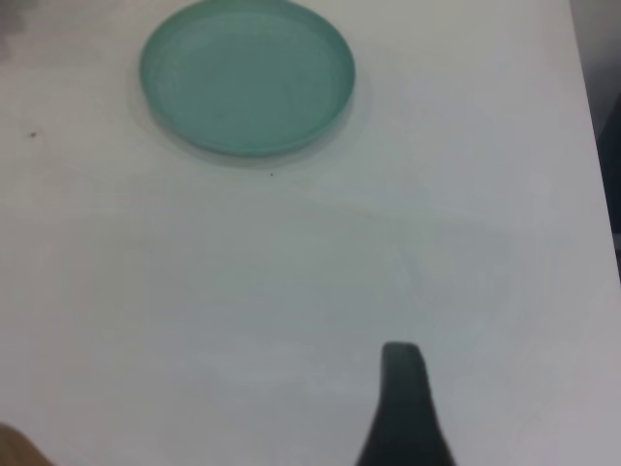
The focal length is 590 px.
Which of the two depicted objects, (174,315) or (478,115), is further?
(478,115)

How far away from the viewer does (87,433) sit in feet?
1.325

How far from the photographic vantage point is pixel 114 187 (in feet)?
1.659

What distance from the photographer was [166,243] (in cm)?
48.3

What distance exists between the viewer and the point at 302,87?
56.9 centimetres

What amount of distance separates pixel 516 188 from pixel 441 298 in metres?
0.139

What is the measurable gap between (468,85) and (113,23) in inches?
14.40

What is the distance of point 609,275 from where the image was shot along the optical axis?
49.9 centimetres

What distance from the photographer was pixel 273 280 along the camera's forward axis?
47.4cm

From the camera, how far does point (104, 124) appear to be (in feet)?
1.770

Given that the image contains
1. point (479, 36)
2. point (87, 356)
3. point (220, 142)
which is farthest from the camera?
point (479, 36)

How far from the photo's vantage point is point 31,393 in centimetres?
41.4

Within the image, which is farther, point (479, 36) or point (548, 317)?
point (479, 36)

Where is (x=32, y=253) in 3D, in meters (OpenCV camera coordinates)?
(-0.214, 0.012, 0.468)

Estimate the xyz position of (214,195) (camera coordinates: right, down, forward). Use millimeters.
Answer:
(-78, -37, 510)

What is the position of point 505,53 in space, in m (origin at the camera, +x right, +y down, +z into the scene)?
(0.211, -0.195, 0.629)

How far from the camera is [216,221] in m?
0.497

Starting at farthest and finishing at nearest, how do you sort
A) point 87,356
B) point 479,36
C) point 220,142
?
point 479,36, point 220,142, point 87,356

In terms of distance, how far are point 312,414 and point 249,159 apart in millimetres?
232

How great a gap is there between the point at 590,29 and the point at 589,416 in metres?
0.620

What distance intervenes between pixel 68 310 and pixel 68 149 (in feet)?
0.510

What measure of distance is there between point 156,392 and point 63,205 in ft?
0.597

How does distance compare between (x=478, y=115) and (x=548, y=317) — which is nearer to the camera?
(x=548, y=317)
